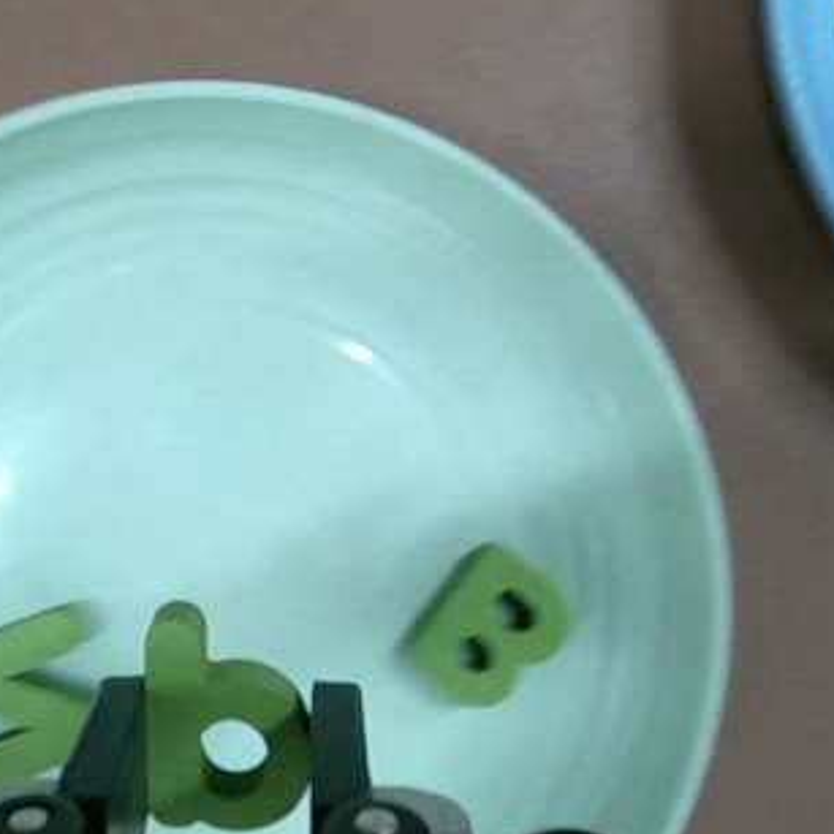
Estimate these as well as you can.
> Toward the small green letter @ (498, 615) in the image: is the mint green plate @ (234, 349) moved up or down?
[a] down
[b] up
a
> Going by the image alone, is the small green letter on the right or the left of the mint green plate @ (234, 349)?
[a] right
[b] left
a
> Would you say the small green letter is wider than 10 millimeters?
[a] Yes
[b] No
a
